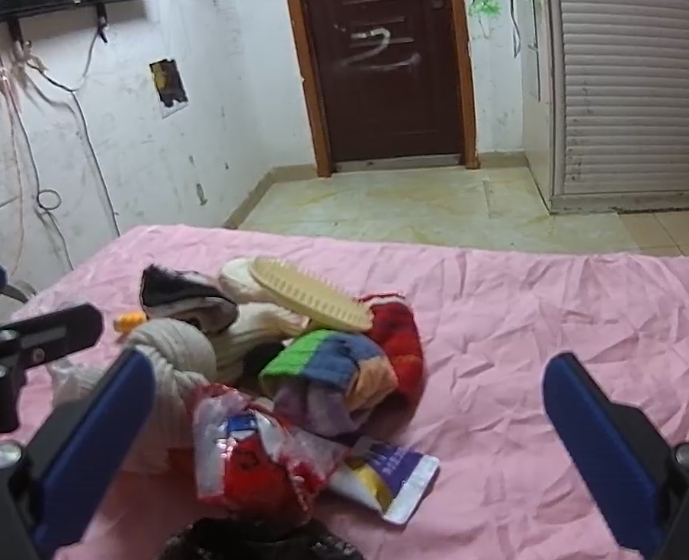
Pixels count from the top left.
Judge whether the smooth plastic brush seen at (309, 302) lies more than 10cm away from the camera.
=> Yes.
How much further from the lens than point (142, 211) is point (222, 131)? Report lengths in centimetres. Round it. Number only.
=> 57
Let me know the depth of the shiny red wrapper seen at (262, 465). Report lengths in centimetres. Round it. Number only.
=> 15
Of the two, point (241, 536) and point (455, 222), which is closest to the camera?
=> point (241, 536)
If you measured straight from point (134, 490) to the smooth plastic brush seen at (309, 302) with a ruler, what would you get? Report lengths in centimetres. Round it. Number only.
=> 14
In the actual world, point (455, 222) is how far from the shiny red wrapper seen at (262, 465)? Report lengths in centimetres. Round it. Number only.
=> 191
